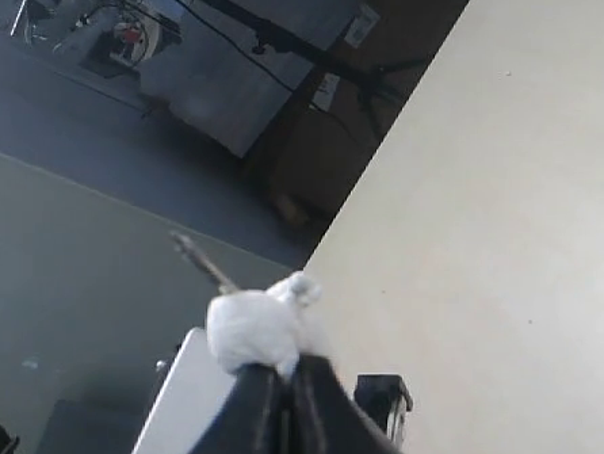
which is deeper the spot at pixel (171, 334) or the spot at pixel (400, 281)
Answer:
spot at pixel (171, 334)
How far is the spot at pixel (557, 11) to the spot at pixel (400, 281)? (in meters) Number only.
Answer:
0.30
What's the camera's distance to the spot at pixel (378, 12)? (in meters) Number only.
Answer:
1.83
